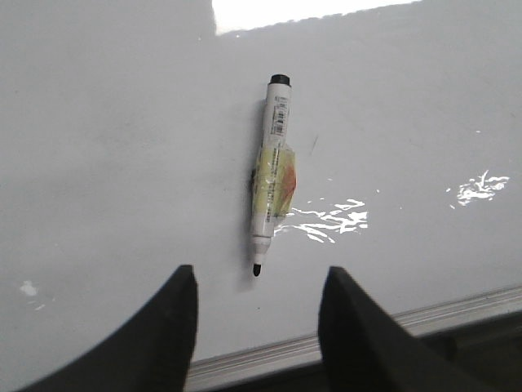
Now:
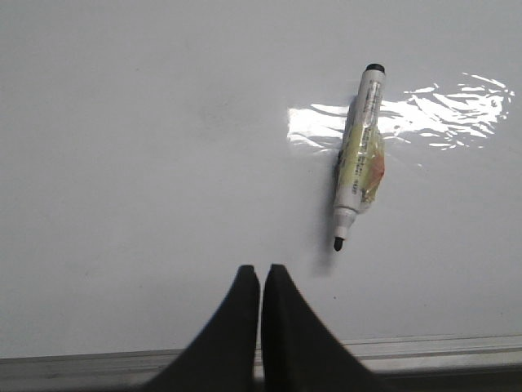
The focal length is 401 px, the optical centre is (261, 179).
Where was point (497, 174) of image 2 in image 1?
[398, 169]
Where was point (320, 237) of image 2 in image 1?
[241, 256]
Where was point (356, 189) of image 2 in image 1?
[269, 216]
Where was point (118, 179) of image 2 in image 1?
[24, 225]
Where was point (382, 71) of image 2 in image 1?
[288, 83]
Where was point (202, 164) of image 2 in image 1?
[113, 196]
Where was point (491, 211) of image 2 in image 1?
[392, 207]
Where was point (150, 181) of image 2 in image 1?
[59, 223]
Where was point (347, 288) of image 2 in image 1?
[269, 298]
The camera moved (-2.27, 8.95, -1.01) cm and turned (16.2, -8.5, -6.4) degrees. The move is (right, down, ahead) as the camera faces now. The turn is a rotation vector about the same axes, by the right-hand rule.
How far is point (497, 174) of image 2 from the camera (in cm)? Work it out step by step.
In image 1: (398, 169)
Lens distortion: small
Without the rotation = (398, 169) rotated by (-16.2, 8.5, 6.4) degrees = (470, 309)
Shift in y = 309 - 174 = 135 px
Pixels from centre = 309 - 179 = 130 px
Depth = (focal length · move down - pixels from centre · move ahead) / shift = (401 · 8.95 - 130 · (-1.01)) / 135 = (3588.95 - (-131.3)) / 135 = 3720.25 / 135 = 27.6 cm
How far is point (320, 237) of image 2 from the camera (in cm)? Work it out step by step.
In image 1: (241, 256)
Lens distortion: small
Without the rotation = (241, 256) rotated by (-16.2, 8.5, 6.4) degrees = (286, 385)
Shift in y = 385 - 237 = 148 px
Pixels from centre = 385 - 179 = 206 px
Depth = (focal length · move down - pixels from centre · move ahead) / shift = (401 · 8.95 - 206 · (-1.01)) / 148 = (3588.95 - (-208.06)) / 148 = 3797.01 / 148 = 25.7 cm
